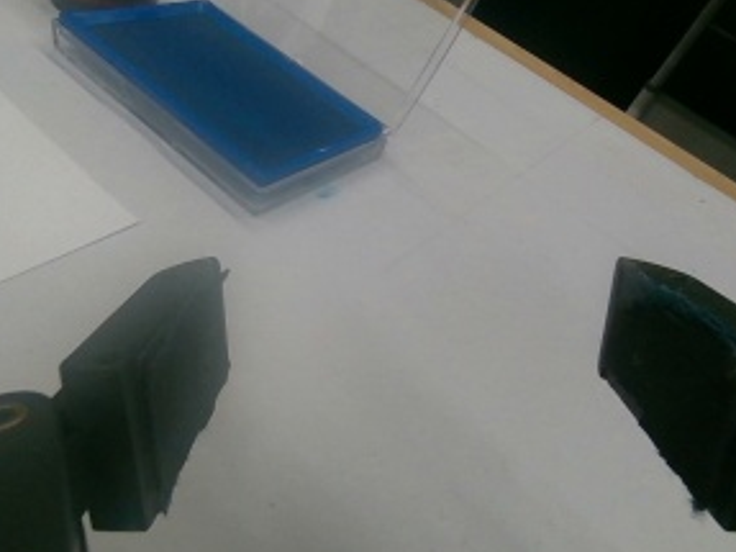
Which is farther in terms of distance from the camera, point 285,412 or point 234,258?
point 234,258

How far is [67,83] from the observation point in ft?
0.79

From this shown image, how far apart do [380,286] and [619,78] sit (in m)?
1.63

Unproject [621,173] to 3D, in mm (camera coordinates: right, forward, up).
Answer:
(164, 357, 66)

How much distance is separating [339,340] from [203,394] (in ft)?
0.33

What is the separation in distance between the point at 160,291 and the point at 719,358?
0.08m

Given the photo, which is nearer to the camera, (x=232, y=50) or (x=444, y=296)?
(x=444, y=296)

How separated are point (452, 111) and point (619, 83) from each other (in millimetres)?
1466

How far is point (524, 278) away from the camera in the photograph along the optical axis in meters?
0.25

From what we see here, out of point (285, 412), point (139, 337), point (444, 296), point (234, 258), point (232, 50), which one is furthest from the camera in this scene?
point (232, 50)

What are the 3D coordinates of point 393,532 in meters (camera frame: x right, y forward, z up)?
(0.007, 0.151, -0.070)

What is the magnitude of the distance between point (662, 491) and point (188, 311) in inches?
7.12

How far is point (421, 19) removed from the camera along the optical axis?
25.9 cm

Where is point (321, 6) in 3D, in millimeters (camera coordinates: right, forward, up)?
(-23, 280, 136)

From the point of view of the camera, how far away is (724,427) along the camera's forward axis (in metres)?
0.07

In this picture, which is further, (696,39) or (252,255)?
(696,39)

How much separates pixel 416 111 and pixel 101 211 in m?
0.19

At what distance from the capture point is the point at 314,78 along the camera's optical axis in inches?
10.98

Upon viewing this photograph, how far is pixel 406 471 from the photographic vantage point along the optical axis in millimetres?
165

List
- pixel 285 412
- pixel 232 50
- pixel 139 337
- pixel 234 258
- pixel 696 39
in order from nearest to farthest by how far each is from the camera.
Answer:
pixel 139 337 → pixel 285 412 → pixel 234 258 → pixel 232 50 → pixel 696 39

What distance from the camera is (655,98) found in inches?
59.60

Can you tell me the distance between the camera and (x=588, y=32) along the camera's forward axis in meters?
1.61

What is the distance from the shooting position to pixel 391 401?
18.1cm
